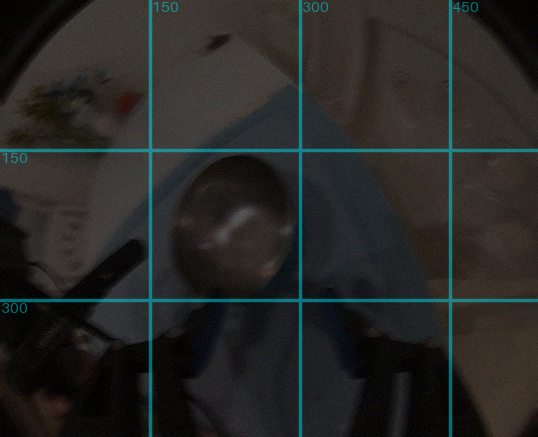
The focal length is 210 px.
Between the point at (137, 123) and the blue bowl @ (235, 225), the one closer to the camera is the blue bowl @ (235, 225).
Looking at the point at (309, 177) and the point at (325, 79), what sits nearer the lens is the point at (309, 177).
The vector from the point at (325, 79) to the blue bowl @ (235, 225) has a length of 14 inches.
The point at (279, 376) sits 7 inches from the camera.
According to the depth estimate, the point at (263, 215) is 7 inches from the camera.
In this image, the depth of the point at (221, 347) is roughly 9 inches.
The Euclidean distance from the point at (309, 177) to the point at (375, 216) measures 3 inches.
